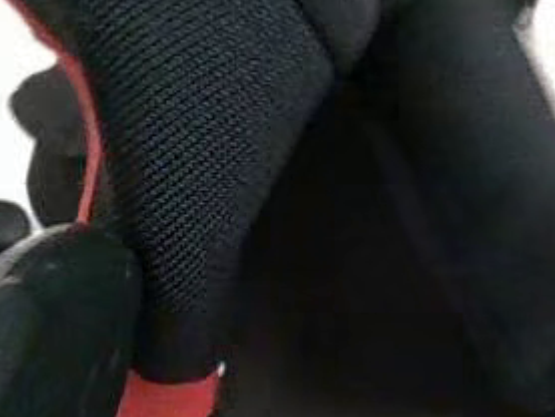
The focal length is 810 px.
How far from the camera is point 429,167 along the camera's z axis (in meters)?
0.106

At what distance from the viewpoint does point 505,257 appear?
11.1cm

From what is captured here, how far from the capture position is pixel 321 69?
0.093m

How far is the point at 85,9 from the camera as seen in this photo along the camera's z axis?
0.091 metres

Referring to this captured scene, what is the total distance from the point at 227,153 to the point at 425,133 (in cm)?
3.1

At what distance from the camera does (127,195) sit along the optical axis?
3.51 inches

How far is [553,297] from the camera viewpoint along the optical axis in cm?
11.5

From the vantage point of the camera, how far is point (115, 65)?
86mm

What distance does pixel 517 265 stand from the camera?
0.111 meters

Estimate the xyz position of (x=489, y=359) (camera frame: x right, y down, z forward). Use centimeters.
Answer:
(2.8, 2.0, 10.4)

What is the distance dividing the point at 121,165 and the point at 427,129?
4.2 centimetres

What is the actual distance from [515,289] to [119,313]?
0.189 feet

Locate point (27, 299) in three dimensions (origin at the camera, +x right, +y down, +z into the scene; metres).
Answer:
(-0.022, 0.008, 0.071)

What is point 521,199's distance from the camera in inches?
4.42

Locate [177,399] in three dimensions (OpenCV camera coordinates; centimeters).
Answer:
(-1.3, 2.5, 10.3)
